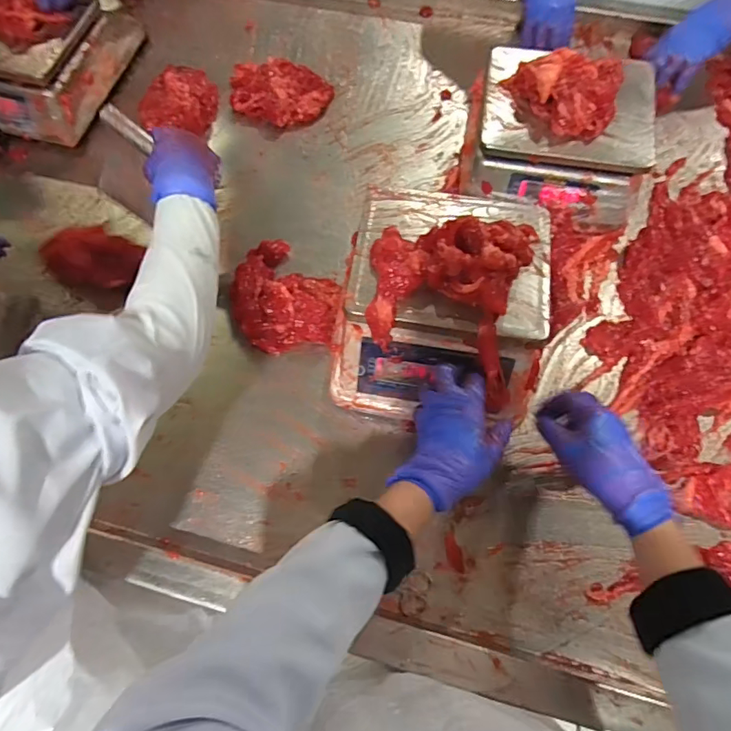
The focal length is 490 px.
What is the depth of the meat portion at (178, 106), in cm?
79.9
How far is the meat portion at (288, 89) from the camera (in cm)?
80.5
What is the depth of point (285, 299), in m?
0.635
